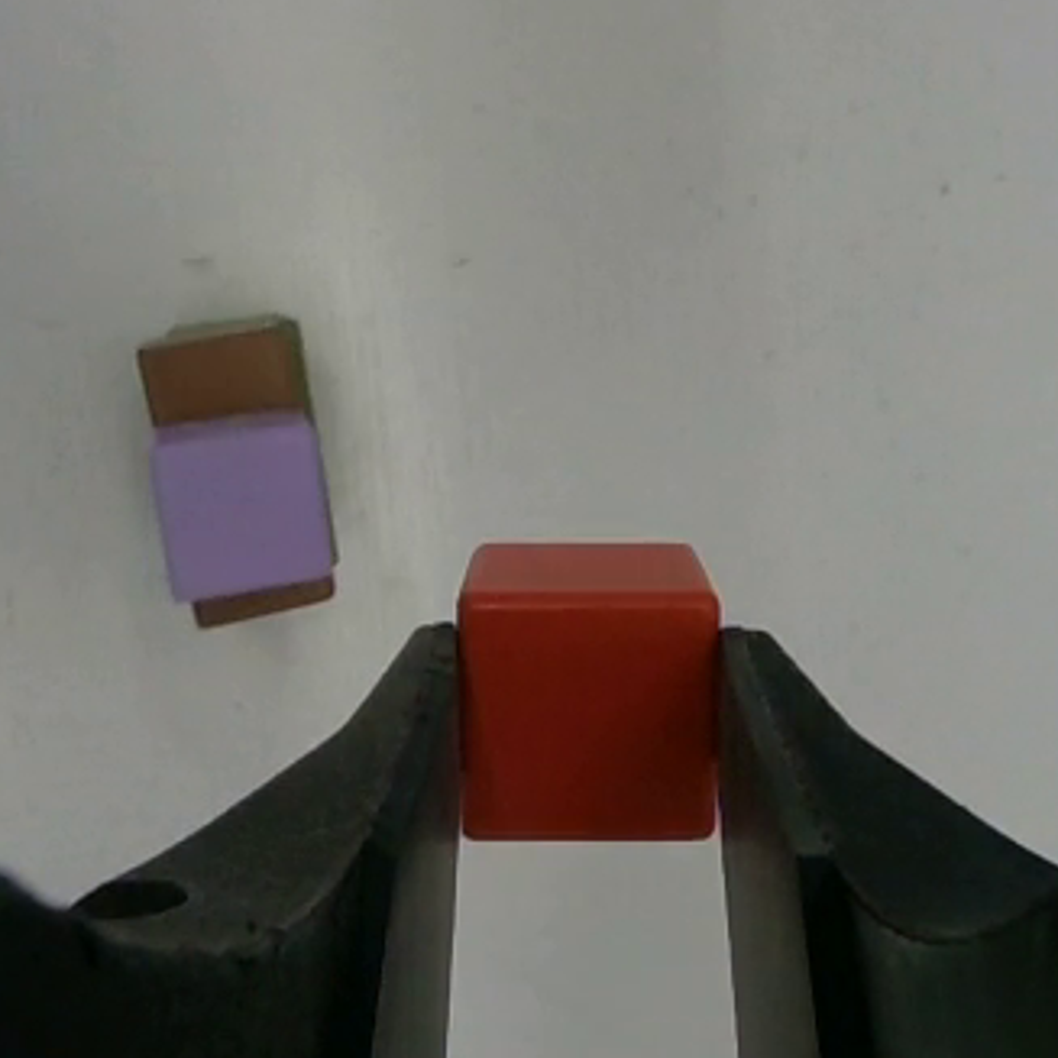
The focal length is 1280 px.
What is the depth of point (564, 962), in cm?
37.0
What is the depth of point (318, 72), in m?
0.312
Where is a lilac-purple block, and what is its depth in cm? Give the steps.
Position in the image: (241, 483)
Edge pixels: (228, 417), (255, 590)
Apparent size = √((255 − 228)² + (590 − 417)²) = 175 px
True size ≈ 3.4 cm
Distance from the camera = focal length × true size / apparent size = 1280 × 3.4 / 175 = 24.9 cm
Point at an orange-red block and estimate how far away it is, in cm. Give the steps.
Position in the image: (584, 639)
Edge pixels: (588, 545), (588, 839)
Apparent size = 839 − 545 = 294 px
True size ≈ 3.4 cm
Distance from the camera = focal length × true size / apparent size = 1280 × 3.4 / 294 = 14.8 cm
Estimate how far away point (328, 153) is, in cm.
31.6
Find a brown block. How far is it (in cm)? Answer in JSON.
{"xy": [211, 370], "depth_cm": 26.1}
